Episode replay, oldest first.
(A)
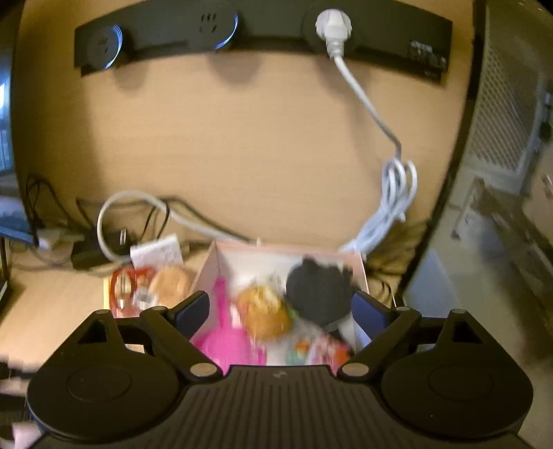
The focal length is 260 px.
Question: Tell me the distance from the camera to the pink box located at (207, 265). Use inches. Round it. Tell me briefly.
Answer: 11 in or so.

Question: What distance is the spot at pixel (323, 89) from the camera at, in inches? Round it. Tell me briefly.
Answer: Roughly 10 in from the viewpoint.

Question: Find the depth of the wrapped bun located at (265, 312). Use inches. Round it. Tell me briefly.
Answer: Maybe 10 in.

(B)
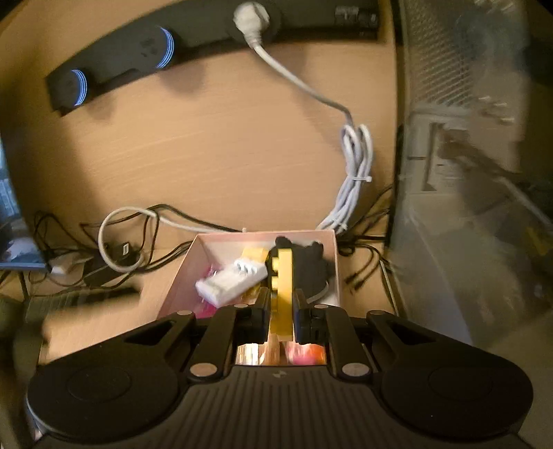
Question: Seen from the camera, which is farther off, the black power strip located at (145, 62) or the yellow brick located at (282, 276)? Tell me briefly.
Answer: It's the black power strip.

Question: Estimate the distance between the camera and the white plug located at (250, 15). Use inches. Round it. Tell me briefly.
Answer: 7 in.

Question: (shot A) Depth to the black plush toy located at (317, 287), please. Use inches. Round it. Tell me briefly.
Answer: Around 10 in.

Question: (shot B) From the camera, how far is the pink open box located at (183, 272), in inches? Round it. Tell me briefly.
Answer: Around 12 in.

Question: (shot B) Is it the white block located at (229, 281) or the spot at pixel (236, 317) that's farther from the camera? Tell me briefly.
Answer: The white block located at (229, 281) is further.

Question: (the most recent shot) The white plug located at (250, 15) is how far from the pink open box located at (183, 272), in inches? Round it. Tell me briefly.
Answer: Straight line: 12 in.

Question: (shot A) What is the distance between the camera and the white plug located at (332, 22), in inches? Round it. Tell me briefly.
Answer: It's roughly 7 in from the lens.

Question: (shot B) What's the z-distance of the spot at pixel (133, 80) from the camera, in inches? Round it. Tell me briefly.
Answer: Close to 10 in.

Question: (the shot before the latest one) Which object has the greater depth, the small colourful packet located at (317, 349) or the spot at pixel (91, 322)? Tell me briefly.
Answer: I'd go with the small colourful packet located at (317, 349).

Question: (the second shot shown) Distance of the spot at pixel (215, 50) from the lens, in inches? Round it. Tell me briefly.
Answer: That's 9 in.

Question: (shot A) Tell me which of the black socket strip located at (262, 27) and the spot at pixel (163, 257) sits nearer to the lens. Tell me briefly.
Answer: The black socket strip located at (262, 27), I think.

